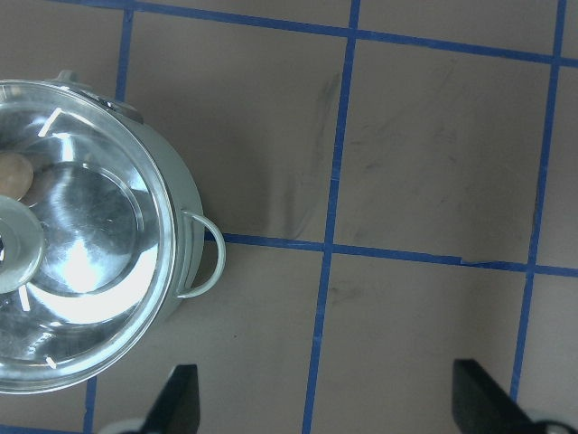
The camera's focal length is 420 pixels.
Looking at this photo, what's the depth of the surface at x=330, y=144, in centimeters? 46.3 centimeters
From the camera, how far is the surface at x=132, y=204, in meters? 0.411 meters
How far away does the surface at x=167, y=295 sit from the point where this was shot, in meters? 0.337 meters
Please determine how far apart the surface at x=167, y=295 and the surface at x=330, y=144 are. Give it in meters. 0.238 meters
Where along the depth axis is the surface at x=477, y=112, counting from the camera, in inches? 18.5 inches
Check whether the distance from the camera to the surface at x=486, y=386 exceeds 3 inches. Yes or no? yes
